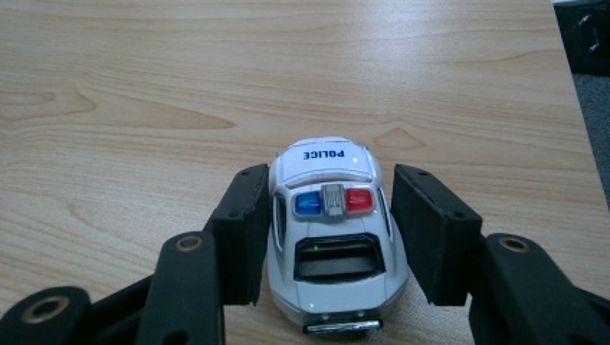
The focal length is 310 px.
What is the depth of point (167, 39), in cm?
17.2
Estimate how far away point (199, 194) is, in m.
0.127
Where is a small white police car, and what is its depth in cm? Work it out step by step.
Position in the image: (337, 269)
Edges: (268, 239), (397, 229)
Span in the image = √((397 − 268)² + (239 − 229)²) = 129 px
Physical span ≈ 3.6 cm
Depth = focal length × physical span / span in the image = 310 × 3.6 / 129 = 8.7 cm
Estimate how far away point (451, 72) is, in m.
0.150
